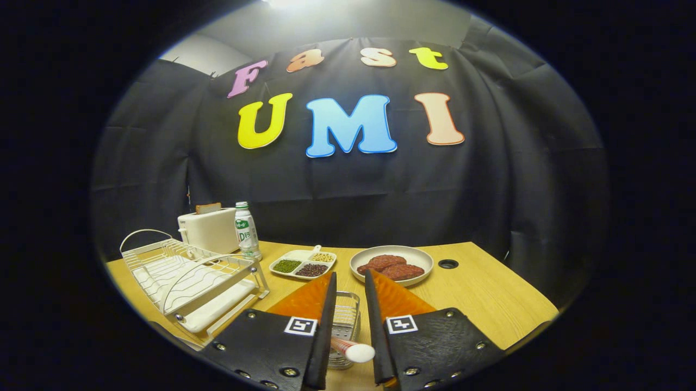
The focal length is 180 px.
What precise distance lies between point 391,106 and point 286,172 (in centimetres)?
53.8

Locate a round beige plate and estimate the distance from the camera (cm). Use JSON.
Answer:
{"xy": [365, 256], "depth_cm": 46.5}

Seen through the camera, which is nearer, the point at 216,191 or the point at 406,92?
the point at 406,92

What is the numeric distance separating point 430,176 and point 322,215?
1.476 feet

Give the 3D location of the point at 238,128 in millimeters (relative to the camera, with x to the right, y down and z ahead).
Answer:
(-580, -427, 689)

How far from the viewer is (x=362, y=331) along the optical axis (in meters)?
0.196

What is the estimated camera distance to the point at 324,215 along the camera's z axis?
678 mm

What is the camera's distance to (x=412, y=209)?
643mm

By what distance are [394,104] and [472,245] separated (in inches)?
27.38

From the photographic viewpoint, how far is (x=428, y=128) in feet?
2.021

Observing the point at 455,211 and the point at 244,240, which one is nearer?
the point at 244,240

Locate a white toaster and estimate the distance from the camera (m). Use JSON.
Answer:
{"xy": [210, 229], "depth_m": 0.386}

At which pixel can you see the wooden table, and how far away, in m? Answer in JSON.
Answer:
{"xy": [489, 292], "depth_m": 0.224}

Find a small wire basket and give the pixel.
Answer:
(346,318)

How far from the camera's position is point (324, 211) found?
677 millimetres

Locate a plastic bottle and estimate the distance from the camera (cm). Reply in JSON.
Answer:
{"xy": [246, 231], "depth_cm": 42.3}

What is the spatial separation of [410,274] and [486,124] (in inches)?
30.52

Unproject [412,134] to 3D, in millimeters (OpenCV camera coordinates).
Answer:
(232, -305, 627)

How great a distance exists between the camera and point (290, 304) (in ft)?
0.287

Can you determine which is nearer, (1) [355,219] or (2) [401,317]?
(2) [401,317]

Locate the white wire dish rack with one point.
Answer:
(190, 277)

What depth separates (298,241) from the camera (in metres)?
0.692

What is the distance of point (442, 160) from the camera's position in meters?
0.617
